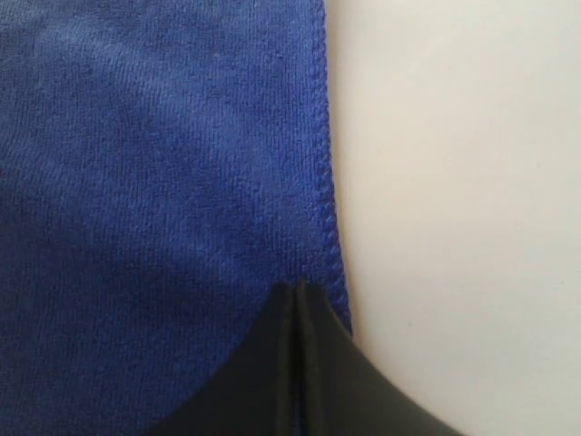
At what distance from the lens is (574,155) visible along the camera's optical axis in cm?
14.3

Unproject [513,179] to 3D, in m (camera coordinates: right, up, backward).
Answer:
(0.070, 0.006, -0.141)

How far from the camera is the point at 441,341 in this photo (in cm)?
12.6

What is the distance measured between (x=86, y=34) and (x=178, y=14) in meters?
0.032

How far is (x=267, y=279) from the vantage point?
0.426ft

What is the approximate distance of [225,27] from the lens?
6.29 inches

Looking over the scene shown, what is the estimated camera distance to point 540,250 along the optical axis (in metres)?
0.134

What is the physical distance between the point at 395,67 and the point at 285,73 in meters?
0.038

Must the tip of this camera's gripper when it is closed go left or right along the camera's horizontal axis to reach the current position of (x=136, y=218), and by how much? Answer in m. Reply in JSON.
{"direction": "left", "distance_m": 0.048}

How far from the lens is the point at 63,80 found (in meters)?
0.150

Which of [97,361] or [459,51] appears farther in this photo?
[459,51]

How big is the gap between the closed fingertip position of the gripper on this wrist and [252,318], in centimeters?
1.4

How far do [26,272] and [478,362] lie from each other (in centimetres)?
13.0

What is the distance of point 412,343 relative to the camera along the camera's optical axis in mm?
126

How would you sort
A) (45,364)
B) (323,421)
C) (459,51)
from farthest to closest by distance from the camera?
1. (459,51)
2. (45,364)
3. (323,421)

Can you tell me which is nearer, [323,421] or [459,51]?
[323,421]

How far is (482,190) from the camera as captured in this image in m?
0.140

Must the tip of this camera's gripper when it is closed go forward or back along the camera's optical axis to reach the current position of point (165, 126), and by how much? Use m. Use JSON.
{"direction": "forward", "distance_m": 0.025}

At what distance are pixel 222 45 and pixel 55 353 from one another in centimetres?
11.0

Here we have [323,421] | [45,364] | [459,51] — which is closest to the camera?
[323,421]

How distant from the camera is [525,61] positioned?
0.507ft

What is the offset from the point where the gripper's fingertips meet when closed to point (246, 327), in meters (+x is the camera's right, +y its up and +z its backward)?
(-0.014, -0.005, -0.007)

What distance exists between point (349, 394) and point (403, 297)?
66 mm

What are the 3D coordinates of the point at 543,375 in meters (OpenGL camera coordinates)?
(0.070, -0.049, -0.123)

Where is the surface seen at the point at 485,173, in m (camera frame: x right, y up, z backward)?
(0.062, 0.008, -0.142)

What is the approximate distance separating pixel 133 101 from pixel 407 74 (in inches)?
3.64
